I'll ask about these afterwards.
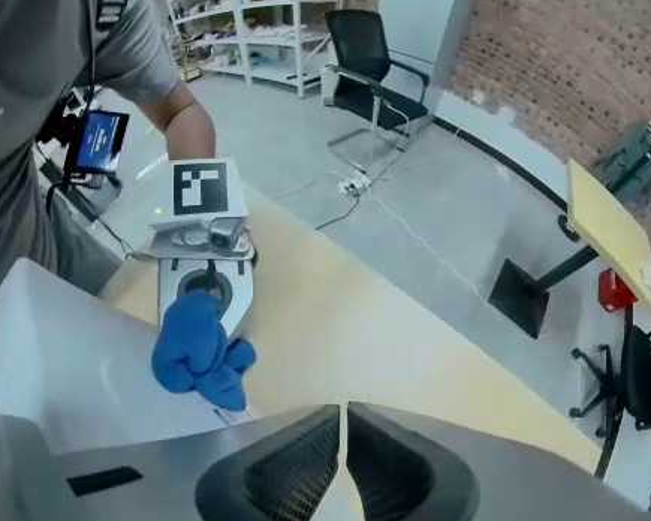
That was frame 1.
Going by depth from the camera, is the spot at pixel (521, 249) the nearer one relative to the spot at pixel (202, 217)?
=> No
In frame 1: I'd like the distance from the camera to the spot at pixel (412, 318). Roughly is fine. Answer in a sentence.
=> From the lens, the spot at pixel (412, 318) is about 34 cm away.
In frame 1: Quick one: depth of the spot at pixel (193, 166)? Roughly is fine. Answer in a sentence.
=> As far as I can tell, the spot at pixel (193, 166) is 21 cm from the camera.
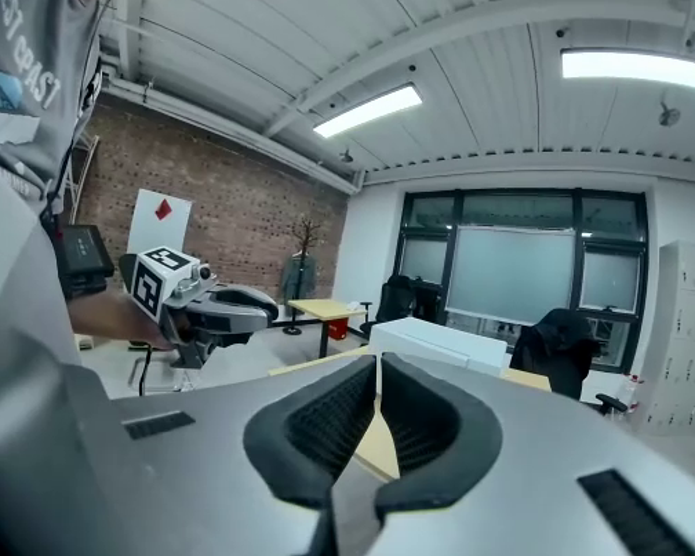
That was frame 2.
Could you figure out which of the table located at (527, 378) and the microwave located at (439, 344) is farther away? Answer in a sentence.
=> Looking at the table located at (527, 378) and the microwave located at (439, 344), the one further back is the table.
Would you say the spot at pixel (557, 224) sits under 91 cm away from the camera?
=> No
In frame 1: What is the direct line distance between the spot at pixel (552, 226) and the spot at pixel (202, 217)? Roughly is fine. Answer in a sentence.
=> Between the spot at pixel (552, 226) and the spot at pixel (202, 217), the distance is 245 cm.
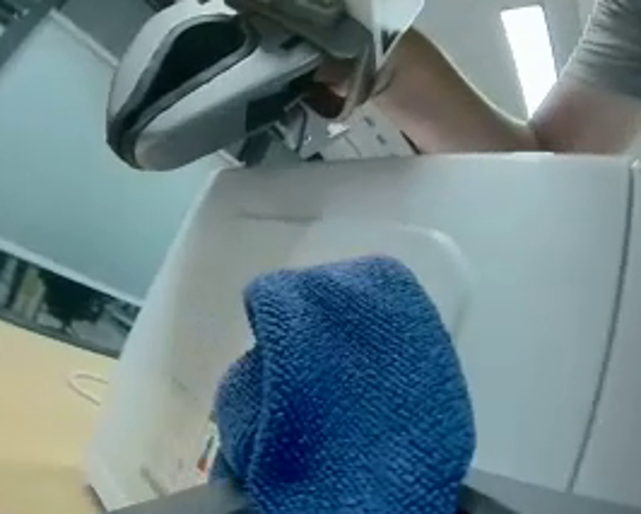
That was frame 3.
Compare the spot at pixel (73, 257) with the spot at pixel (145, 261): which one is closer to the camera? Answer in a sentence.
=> Looking at the spot at pixel (73, 257) and the spot at pixel (145, 261), what sits nearer the lens is the spot at pixel (73, 257).
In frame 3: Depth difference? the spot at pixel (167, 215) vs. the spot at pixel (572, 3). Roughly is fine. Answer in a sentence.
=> The extra depth of the spot at pixel (167, 215) over the spot at pixel (572, 3) is 106 cm.
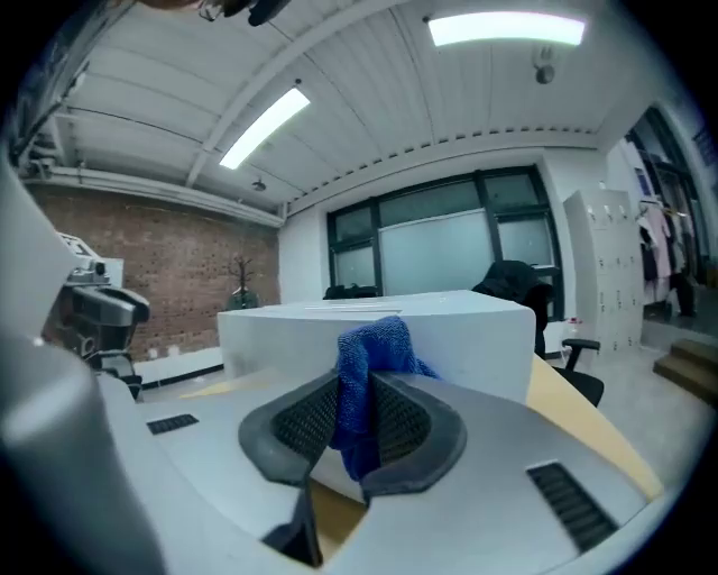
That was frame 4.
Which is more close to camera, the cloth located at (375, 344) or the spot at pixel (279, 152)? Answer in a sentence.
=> Of the spot at pixel (279, 152) and the cloth located at (375, 344), the one nearer the lens is the cloth located at (375, 344).
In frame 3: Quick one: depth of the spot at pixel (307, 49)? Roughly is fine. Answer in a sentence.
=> The picture puts the spot at pixel (307, 49) at a depth of 18 cm.
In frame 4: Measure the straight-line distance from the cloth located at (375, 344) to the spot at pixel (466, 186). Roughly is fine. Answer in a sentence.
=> As the crow flies, the cloth located at (375, 344) to the spot at pixel (466, 186) is 304 cm.
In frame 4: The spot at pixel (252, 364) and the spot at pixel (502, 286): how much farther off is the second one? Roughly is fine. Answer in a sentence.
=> Along the optical axis, the spot at pixel (502, 286) is offset behind the spot at pixel (252, 364) by 53 cm.
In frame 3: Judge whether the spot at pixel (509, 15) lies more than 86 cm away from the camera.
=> Yes
